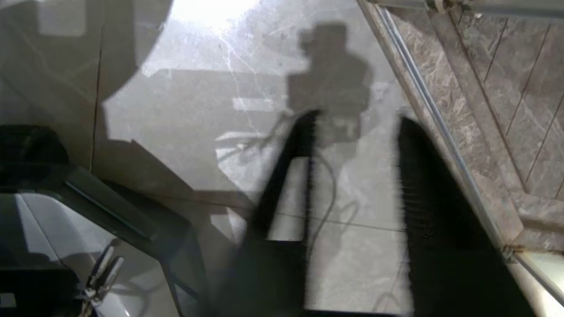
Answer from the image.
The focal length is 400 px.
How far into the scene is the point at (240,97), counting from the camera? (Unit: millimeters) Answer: about 678 mm
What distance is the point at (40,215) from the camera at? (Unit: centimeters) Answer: about 49.5 cm
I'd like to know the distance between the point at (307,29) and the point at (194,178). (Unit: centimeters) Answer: about 32.3 cm
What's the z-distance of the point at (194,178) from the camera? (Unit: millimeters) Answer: about 717 mm
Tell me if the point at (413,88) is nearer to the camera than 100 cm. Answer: yep
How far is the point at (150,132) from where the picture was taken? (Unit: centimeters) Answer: about 68.9 cm
